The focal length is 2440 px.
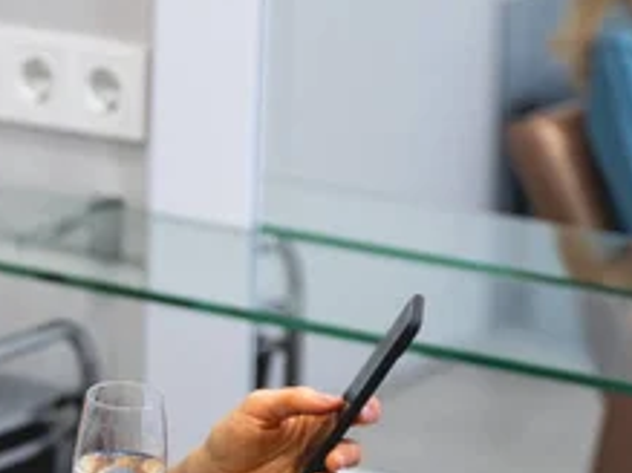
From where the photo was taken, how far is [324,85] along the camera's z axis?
276 cm

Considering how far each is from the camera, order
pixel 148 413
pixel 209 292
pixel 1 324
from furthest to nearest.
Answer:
1. pixel 1 324
2. pixel 209 292
3. pixel 148 413

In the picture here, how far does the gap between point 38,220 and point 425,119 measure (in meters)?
0.45

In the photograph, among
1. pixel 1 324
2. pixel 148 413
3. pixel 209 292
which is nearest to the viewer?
pixel 148 413

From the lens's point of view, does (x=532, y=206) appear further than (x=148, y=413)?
Yes

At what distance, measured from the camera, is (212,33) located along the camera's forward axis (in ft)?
8.77

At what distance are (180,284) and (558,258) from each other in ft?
1.47

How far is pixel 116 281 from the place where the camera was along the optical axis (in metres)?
2.47

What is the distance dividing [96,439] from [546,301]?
3.09 ft

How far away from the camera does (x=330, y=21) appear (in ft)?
9.03

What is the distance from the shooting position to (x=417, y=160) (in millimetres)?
2772

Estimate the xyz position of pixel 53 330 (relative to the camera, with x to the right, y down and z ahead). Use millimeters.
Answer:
(-306, 109, 2833)

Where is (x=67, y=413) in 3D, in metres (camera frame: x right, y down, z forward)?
(-0.28, 0.20, 2.78)

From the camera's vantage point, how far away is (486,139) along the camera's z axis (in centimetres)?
276

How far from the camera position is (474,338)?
245 centimetres

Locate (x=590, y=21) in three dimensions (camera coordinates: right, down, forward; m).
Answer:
(0.30, -0.24, 2.73)

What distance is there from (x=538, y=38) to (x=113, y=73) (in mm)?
475

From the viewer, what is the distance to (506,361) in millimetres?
2283

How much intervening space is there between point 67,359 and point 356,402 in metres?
1.01

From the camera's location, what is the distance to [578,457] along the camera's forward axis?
2.71 metres

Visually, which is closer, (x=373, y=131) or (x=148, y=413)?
(x=148, y=413)

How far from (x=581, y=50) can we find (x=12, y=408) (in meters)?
0.75

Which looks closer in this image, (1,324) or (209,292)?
(209,292)
